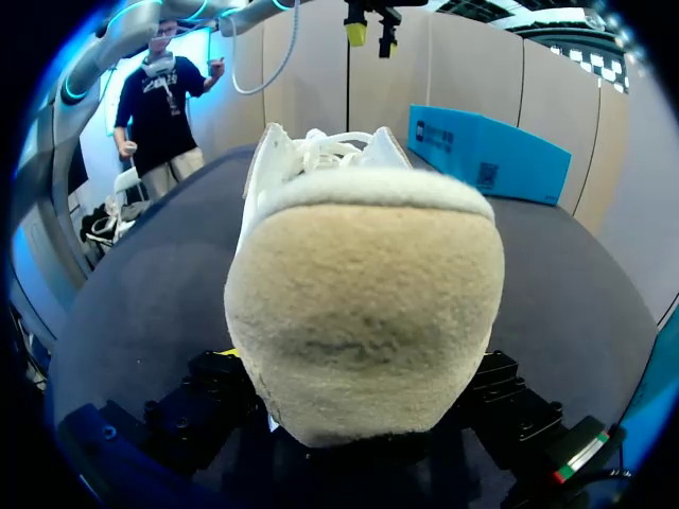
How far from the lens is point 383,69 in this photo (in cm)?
113.9

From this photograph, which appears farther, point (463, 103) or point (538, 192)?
point (463, 103)

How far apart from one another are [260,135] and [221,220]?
71.69 inches

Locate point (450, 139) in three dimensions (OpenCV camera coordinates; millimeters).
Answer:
(186, -235, 358)

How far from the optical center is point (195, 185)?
1.291ft

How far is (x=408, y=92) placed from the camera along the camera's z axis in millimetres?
1294

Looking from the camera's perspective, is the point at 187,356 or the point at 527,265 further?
the point at 527,265

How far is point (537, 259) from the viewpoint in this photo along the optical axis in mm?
206

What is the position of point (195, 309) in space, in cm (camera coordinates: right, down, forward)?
(-13.2, 4.0, 14.8)

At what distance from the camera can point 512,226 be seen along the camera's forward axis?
0.262 meters

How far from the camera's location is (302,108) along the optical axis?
1.382 metres

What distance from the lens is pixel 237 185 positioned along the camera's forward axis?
14.18 inches

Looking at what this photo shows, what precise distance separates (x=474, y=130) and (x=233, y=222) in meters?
0.386

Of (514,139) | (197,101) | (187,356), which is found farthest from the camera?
(197,101)

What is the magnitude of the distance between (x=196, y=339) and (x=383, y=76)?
1757mm

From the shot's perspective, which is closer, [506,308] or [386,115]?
[506,308]

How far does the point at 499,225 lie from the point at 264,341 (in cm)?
31.6

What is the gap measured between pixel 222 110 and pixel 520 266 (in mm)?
2271

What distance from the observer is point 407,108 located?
137.6 cm

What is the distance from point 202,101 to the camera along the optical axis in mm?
1287

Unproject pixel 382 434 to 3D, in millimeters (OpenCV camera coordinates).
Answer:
(8, 50, 50)

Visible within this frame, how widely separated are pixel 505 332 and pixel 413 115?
604mm

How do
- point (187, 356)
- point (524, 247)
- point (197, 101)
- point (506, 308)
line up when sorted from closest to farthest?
point (187, 356) < point (506, 308) < point (524, 247) < point (197, 101)
